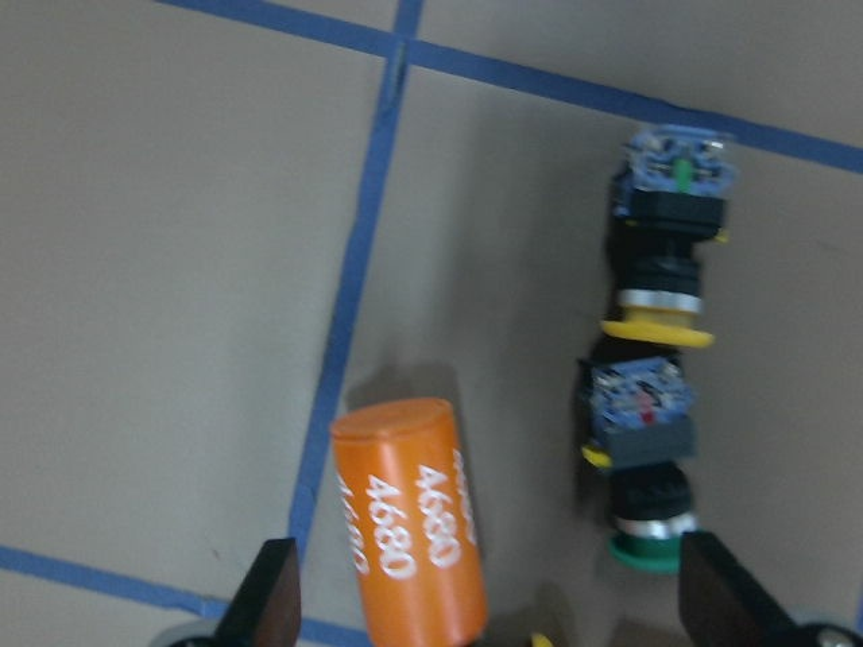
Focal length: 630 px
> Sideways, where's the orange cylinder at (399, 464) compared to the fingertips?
left by 1.0 in
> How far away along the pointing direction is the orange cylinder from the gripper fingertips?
2.1 in
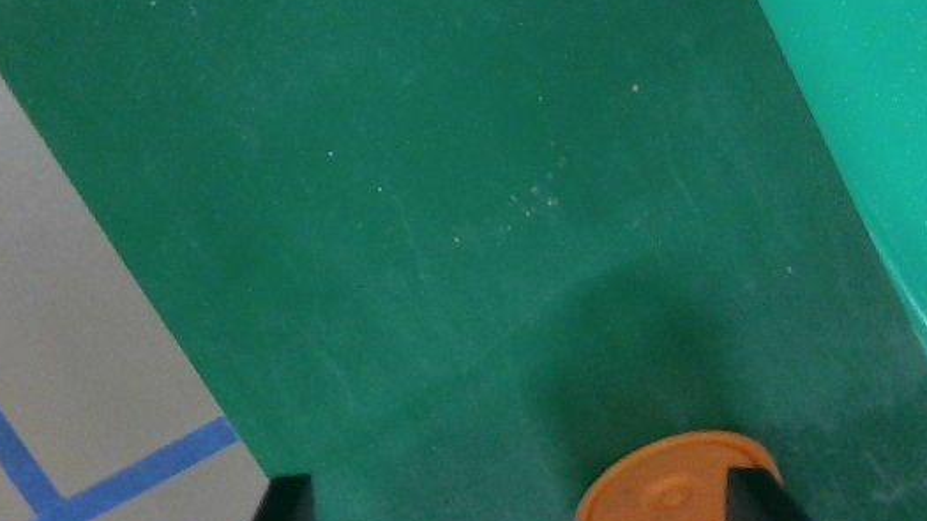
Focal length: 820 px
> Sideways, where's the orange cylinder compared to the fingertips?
right by 1.2 in
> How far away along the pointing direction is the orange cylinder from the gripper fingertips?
0.7 in
